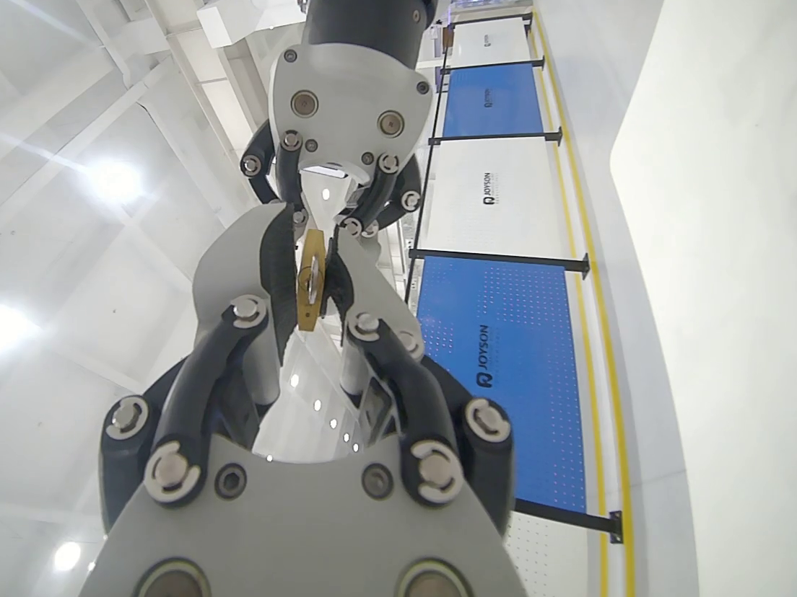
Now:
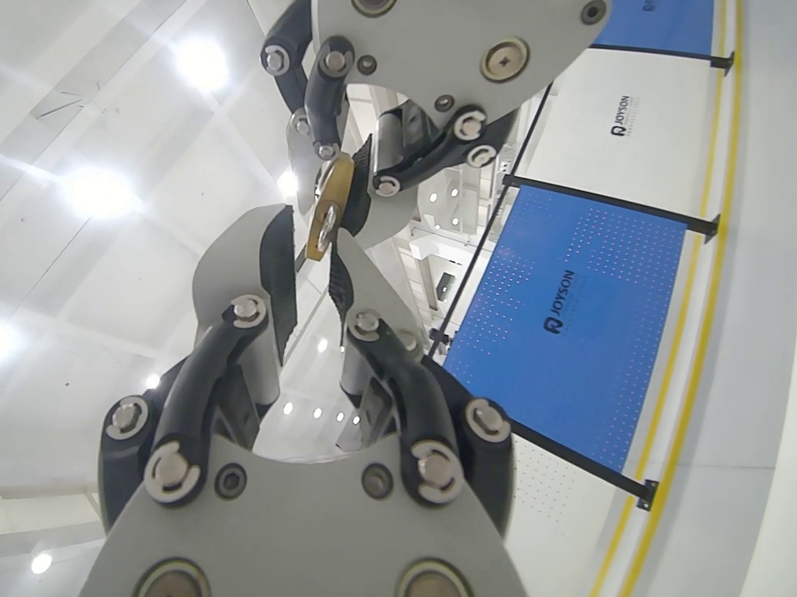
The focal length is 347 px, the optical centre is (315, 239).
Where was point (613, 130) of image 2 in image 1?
[485, 200]
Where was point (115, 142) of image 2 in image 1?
[9, 266]
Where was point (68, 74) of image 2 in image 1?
out of view
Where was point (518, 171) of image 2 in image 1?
[420, 245]
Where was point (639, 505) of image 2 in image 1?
[613, 540]
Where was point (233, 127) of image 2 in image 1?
[145, 237]
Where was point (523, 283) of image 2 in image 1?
[448, 345]
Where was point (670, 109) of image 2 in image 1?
[523, 178]
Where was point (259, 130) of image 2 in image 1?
[174, 238]
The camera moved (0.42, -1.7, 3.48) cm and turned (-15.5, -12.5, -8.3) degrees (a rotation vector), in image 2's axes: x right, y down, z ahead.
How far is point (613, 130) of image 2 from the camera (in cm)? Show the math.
In image 1: (485, 200)
Lens distortion: too large to triangulate
Depth ~ 224.9 cm
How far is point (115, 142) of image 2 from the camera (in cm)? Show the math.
In image 1: (9, 266)
Lens distortion: too large to triangulate
Depth ~ 705.6 cm
